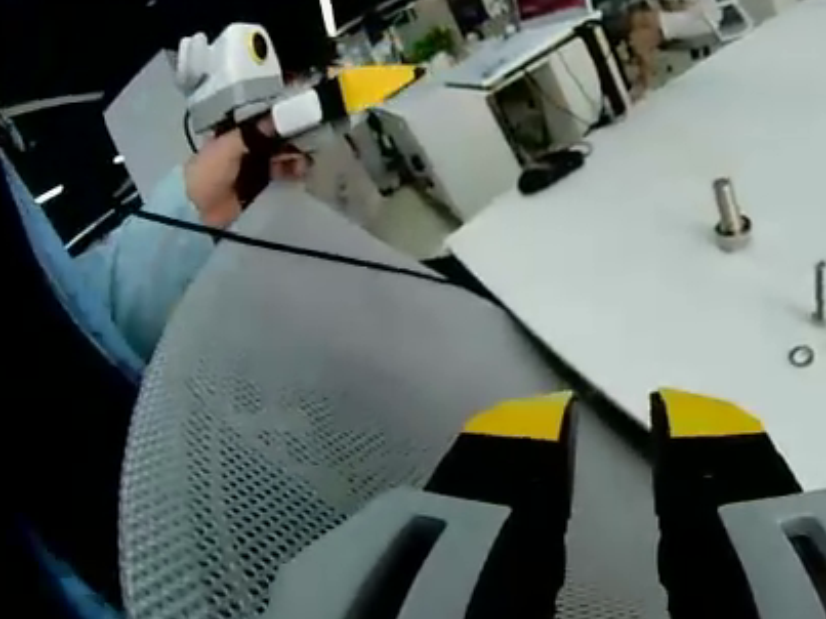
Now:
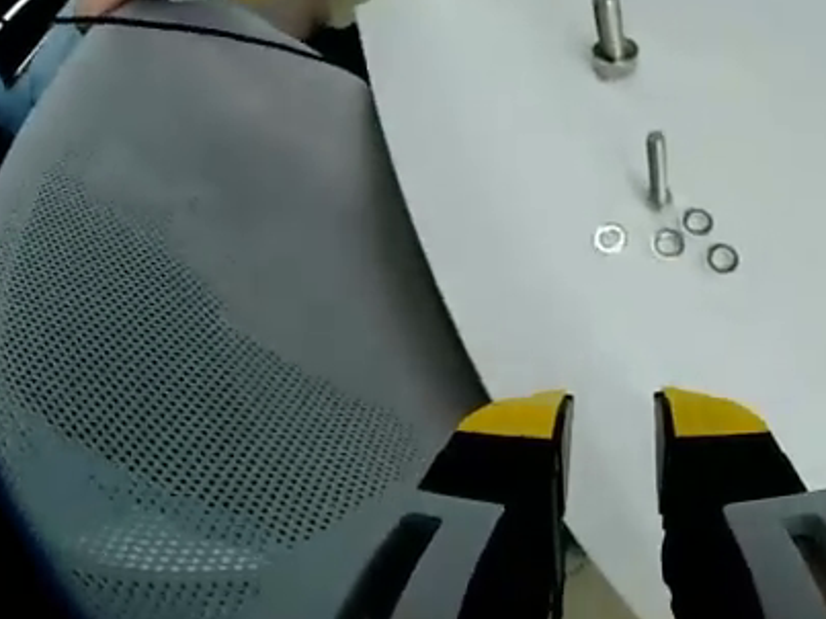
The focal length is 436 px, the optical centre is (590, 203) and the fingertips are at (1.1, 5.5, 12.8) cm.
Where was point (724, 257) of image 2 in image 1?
out of view
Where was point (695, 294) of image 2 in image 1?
out of view
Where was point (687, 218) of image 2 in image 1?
out of view
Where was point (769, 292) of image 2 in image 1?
out of view
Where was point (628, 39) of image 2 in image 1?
[741, 215]
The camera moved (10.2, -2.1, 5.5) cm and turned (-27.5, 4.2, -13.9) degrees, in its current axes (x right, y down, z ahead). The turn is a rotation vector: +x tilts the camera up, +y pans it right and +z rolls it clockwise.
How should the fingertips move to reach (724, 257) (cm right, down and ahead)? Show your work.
In image 1: out of view, so can't triangulate
Depth ≈ 23.6 cm
Right of the camera ≈ 7.6 cm
Down from the camera ≈ 3.1 cm
From the fingertips = (right, down, depth) - fingertips = (7.6, 3.1, 23.6) - (1.1, 5.5, 12.8) = (6.5, -2.4, 10.8) cm
Is that point where the fingertips would close? no
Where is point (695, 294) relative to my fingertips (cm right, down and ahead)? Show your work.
In image 1: out of view, so can't triangulate
Depth ≈ 22.8 cm
Right of the camera ≈ 5.7 cm
Down from the camera ≈ 4.9 cm
From the fingertips = (right, down, depth) - fingertips = (5.7, 4.9, 22.8) - (1.1, 5.5, 12.8) = (4.6, -0.6, 10.0) cm
Is that point where the fingertips would close? no
